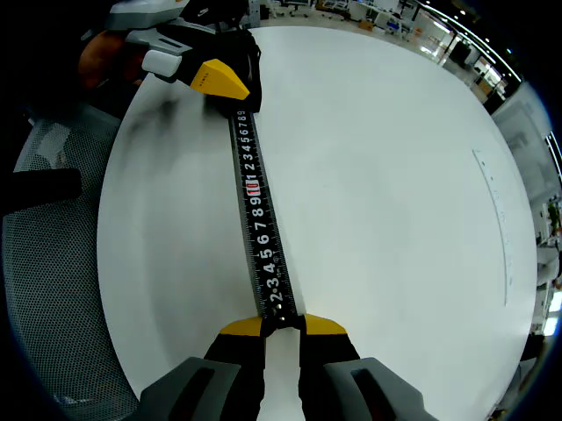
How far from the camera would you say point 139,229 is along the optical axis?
14.0cm

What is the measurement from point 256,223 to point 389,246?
0.371 ft

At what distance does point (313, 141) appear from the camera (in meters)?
0.163

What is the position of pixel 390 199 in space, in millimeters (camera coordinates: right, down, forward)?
(100, -23, 152)

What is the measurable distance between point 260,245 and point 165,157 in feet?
0.467

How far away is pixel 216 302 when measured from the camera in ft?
0.423

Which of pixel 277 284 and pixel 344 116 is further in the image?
pixel 344 116

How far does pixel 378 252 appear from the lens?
0.141 meters

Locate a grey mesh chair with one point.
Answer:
(54, 262)

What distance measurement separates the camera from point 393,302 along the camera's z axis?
5.17 inches

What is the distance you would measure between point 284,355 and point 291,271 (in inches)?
2.76

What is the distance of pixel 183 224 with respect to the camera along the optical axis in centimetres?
14.2

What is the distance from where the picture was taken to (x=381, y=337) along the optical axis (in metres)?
0.124

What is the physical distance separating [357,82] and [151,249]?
0.325 meters

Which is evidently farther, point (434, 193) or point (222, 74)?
point (434, 193)

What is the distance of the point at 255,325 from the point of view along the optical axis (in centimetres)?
8.6

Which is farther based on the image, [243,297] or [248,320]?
[243,297]

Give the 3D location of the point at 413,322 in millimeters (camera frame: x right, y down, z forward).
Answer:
(123, 94, 127)
